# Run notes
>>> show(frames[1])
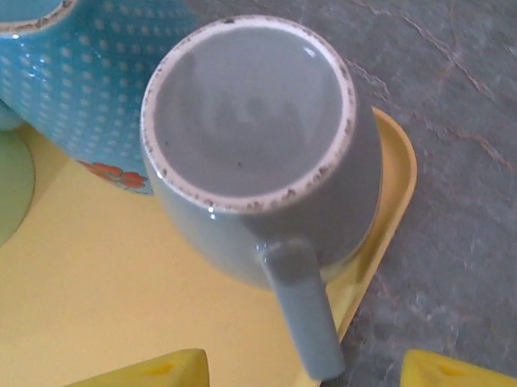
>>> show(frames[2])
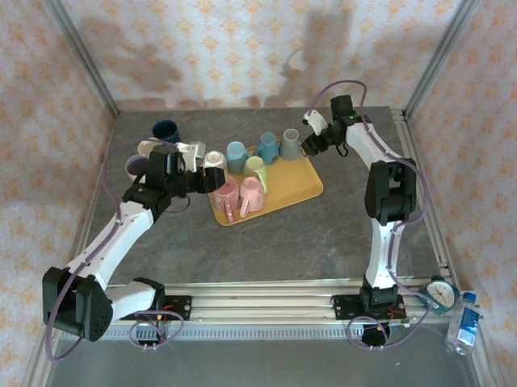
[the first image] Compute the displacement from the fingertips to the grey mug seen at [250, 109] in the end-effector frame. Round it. left by 0.01 meters, up by 0.05 meters, forward by 0.03 meters
